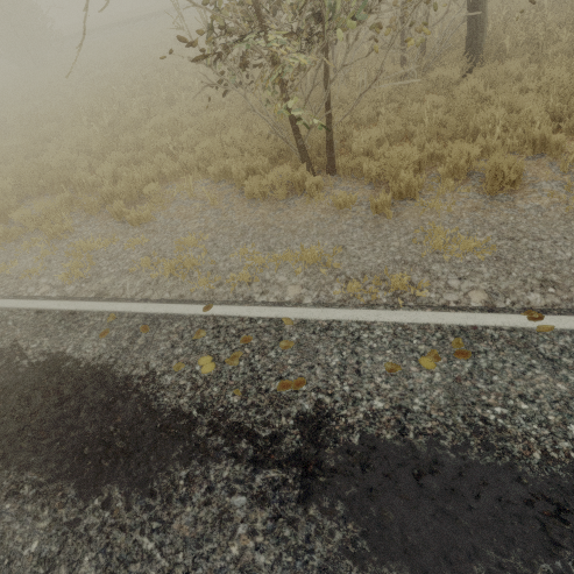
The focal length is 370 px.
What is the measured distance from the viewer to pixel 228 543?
9.12 ft

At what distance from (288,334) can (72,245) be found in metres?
4.62

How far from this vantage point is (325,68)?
555 cm

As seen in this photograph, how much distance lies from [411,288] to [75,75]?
66.0 feet

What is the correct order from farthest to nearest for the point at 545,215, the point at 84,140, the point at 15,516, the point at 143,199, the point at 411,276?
the point at 84,140, the point at 143,199, the point at 545,215, the point at 411,276, the point at 15,516

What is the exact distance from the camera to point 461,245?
15.6 ft

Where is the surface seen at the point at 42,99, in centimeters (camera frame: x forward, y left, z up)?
(1400, 1015, 779)

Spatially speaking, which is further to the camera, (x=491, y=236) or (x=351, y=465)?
(x=491, y=236)

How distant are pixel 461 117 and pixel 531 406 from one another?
5679 mm

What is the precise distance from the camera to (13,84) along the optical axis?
727 inches

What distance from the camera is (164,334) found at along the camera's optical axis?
4.32 metres

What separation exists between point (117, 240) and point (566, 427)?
6.20 m

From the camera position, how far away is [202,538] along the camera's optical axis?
2818 mm

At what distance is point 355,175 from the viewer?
626cm

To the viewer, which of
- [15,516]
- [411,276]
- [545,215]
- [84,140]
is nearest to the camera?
[15,516]

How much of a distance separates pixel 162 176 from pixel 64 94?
37.9 ft

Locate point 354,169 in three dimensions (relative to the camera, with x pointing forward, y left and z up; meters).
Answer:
(6.53, -1.16, 2.09)

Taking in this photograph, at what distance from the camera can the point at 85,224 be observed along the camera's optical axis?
6825mm

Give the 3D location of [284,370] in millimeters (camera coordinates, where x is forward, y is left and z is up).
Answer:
(3729, 41, -799)

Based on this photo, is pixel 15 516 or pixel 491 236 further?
pixel 491 236

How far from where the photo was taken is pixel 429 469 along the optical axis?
296 cm

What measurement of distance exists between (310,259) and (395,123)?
3.87m

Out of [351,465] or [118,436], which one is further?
[118,436]
